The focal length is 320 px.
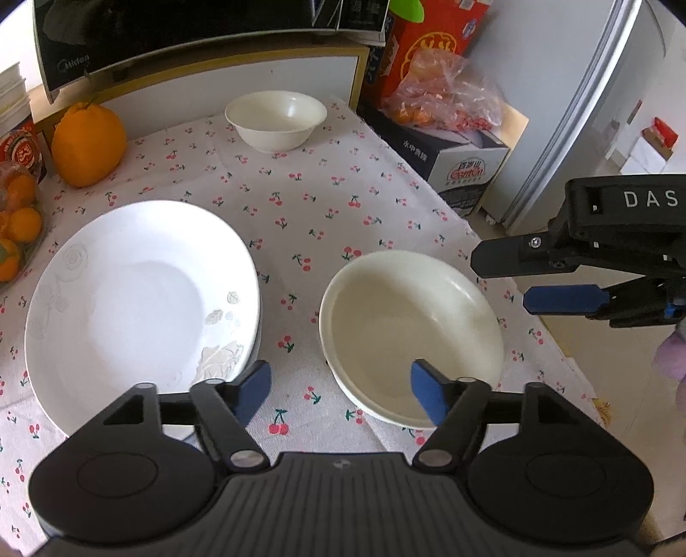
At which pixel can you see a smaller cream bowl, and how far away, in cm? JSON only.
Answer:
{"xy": [277, 118], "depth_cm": 35.4}

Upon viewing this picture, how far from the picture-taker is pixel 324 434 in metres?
0.189

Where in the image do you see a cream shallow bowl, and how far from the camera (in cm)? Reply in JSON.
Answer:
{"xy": [412, 335], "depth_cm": 20.8}

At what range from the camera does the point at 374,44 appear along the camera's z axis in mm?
413

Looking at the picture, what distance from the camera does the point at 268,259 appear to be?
0.254 meters

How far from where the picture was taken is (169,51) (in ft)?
0.997

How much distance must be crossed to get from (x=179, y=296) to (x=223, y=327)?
47 millimetres

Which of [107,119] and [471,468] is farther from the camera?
[107,119]

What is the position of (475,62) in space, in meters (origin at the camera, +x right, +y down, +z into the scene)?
(0.333, -0.572, 0.595)

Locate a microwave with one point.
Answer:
(193, 33)

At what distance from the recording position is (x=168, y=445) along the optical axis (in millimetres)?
59

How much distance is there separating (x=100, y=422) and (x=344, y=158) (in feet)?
1.138

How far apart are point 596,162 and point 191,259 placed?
1.010 meters

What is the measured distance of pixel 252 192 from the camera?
0.293 metres

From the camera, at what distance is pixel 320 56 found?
1.281 ft

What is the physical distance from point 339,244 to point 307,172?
105 millimetres

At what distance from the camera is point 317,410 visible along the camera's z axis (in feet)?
0.644

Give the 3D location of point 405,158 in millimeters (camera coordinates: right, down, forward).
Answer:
(132, -275, 611)

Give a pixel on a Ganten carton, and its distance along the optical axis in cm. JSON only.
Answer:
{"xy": [464, 168], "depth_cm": 61.2}

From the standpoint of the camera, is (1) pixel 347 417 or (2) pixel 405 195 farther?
(2) pixel 405 195

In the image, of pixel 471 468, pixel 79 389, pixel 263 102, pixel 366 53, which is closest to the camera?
pixel 471 468

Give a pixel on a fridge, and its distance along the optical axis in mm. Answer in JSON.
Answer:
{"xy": [579, 106], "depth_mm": 445}
